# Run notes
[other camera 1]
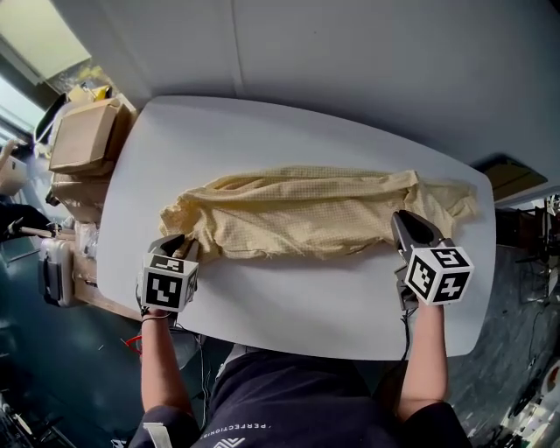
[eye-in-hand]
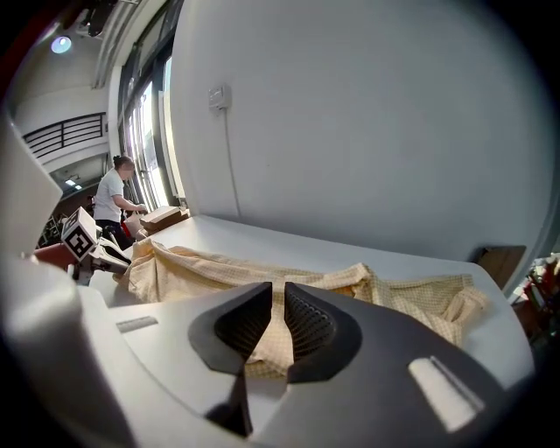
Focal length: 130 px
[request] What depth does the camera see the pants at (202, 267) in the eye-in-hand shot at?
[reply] 260 mm.
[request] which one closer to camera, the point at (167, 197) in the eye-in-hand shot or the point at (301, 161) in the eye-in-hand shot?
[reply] The point at (301, 161) in the eye-in-hand shot.
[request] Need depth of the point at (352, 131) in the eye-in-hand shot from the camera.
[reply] 285 mm.
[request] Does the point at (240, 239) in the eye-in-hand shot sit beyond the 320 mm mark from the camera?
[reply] Yes.
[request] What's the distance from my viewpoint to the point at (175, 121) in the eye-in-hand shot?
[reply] 486 mm.
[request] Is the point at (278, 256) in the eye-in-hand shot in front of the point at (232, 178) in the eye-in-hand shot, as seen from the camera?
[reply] Yes.
